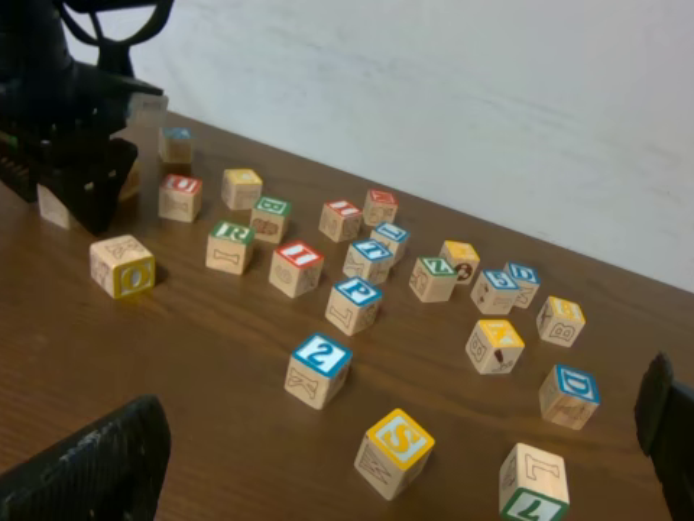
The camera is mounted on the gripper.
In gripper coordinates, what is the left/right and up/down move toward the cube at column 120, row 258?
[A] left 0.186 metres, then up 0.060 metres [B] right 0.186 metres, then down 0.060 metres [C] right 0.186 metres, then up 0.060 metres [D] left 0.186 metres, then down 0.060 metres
D
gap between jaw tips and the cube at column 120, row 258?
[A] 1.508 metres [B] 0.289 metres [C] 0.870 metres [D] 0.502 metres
B
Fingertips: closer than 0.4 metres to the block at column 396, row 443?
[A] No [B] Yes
B
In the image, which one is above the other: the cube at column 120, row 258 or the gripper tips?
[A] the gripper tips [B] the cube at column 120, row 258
B
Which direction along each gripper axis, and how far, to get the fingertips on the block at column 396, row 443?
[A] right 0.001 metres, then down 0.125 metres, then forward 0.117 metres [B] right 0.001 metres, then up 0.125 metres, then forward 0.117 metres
A
